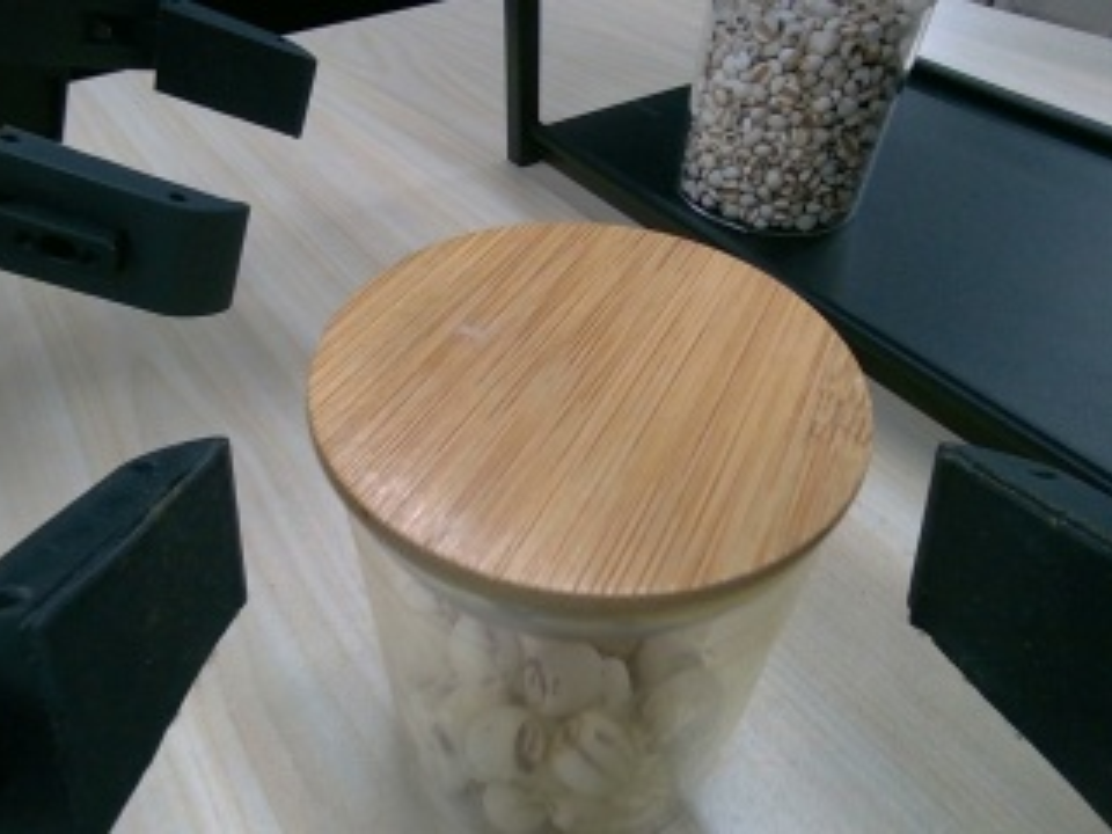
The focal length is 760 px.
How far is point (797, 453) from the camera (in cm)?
9.5
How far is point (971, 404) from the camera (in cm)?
22.0
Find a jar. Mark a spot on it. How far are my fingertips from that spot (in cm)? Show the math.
Where the fingertips would meet: pixel (562, 461), depth ≈ 11.2 cm
Jar: pixel (807, 60), depth ≈ 24.0 cm
Forward = object depth - fingertip depth = 24.0 - 11.2 = 12.8 cm
Right of the fingertips ≈ 8.8 cm
Down from the fingertips ≈ -12.0 cm
Straight-line distance = √(forward² + right² + down²) = √(12.8² + 8.8² + (-12.0)²) = 19.6 cm
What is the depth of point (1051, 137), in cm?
34.8
